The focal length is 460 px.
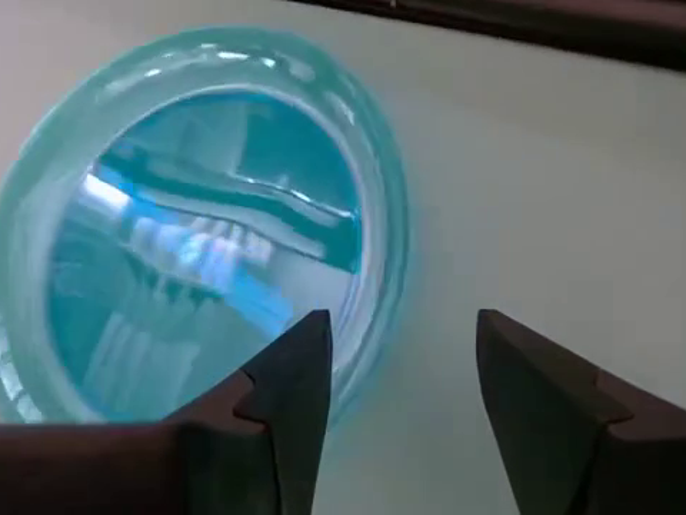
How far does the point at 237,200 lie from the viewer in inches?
6.10

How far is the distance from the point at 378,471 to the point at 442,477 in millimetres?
17

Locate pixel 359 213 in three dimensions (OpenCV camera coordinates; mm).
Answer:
(5, -13, 142)

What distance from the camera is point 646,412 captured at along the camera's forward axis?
0.059m

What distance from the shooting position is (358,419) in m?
0.130

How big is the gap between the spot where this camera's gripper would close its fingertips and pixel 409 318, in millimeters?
25

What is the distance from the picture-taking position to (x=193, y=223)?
15.8 centimetres

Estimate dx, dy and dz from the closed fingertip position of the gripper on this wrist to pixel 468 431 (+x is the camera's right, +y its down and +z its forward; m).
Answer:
(0.018, 0.027, 0.012)

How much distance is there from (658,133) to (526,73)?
0.136 feet

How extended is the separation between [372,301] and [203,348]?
0.183ft

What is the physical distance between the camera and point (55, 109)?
186 mm

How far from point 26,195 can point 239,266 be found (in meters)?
0.098

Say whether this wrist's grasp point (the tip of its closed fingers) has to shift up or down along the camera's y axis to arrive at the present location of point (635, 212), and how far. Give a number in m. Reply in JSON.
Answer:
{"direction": "up", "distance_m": 0.031}

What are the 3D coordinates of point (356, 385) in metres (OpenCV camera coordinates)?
(0.004, 0.037, 0.132)

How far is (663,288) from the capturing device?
0.116 metres

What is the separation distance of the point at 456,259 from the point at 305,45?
0.294ft

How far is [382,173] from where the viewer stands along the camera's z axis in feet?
0.471

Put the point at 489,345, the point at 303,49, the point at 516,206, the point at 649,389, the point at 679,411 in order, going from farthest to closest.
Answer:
the point at 303,49 → the point at 516,206 → the point at 649,389 → the point at 489,345 → the point at 679,411

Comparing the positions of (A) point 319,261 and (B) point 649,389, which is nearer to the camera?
(B) point 649,389

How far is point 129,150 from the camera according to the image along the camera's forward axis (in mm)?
172

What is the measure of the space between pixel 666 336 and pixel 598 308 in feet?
0.056

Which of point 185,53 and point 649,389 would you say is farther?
point 185,53

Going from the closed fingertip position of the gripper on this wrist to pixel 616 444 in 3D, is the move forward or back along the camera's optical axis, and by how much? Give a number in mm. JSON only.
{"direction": "back", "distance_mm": 53}

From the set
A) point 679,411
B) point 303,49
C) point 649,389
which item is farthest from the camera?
point 303,49

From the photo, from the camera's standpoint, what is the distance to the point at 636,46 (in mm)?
132

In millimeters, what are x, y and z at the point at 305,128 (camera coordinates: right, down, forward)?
(-12, -42, 153)

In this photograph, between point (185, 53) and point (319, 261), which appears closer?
point (319, 261)
